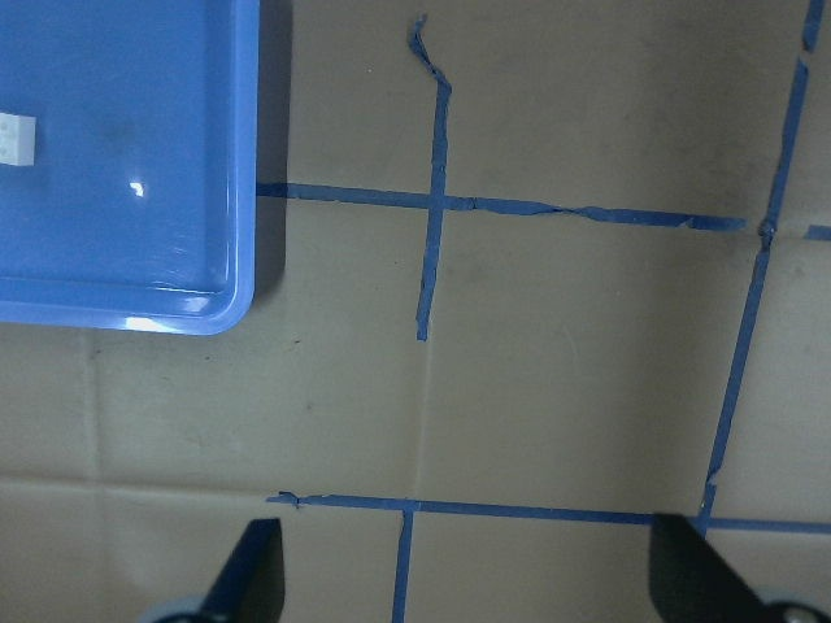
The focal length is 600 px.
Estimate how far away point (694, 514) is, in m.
0.479
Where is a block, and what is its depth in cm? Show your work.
Pixel: (17, 139)
Edge pixels: (18, 114), (18, 165)
Apparent size = 165 − 114 = 51 px
Real size ≈ 3.3 cm
Depth = focal length × real size ÷ apparent size = 600 × 3.3 ÷ 51 = 38.8 cm
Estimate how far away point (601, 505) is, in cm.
47.6
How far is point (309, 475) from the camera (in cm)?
46.7
